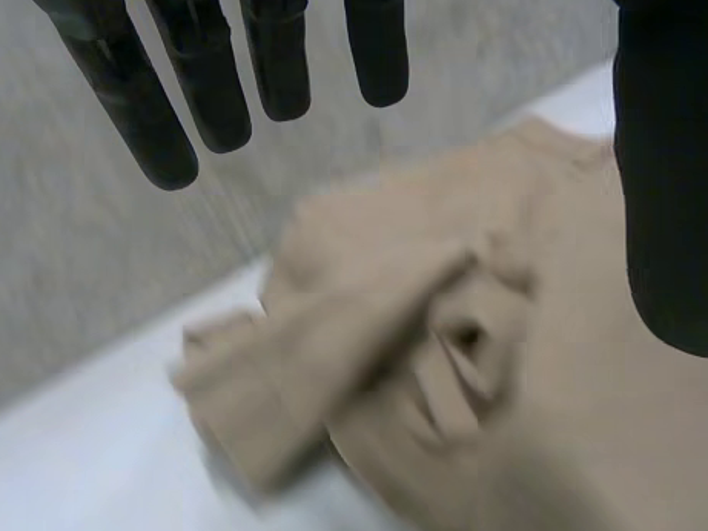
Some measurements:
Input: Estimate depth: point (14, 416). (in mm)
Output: The camera is 612 millimeters from point (14, 416).
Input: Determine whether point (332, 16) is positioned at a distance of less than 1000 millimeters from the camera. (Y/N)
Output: Y
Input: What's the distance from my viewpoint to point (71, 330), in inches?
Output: I'd estimate 25.7 inches.
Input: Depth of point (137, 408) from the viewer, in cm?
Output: About 54.0 centimeters from the camera.
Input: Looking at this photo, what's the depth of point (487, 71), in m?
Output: 0.835 meters.
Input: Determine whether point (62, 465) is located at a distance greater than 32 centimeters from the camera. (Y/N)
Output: Y
